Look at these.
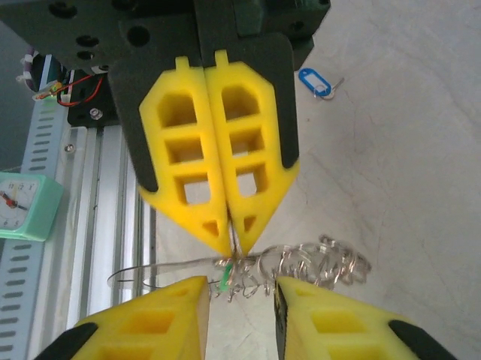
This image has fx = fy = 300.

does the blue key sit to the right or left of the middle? right
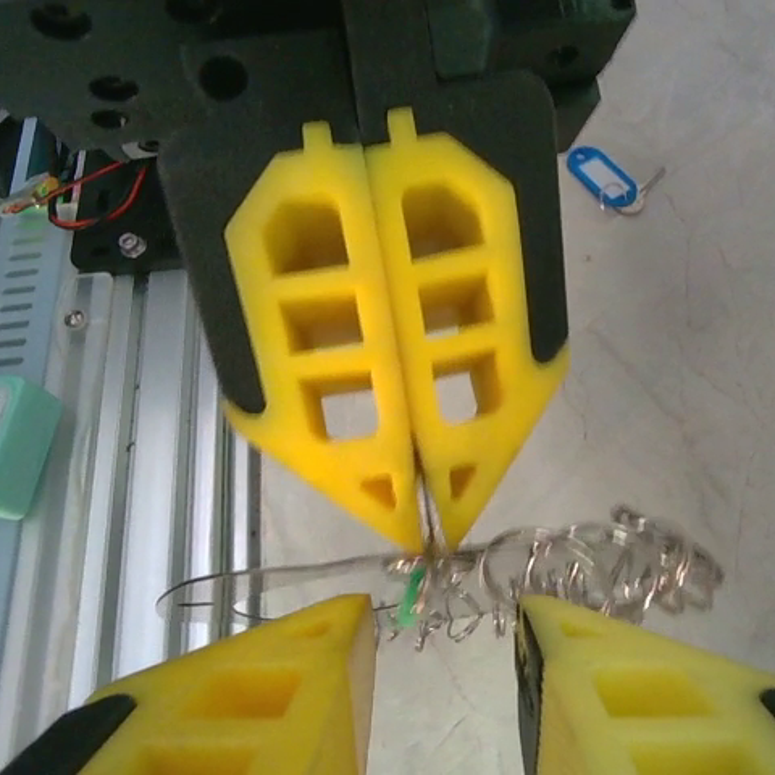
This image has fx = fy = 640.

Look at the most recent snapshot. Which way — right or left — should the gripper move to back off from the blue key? left
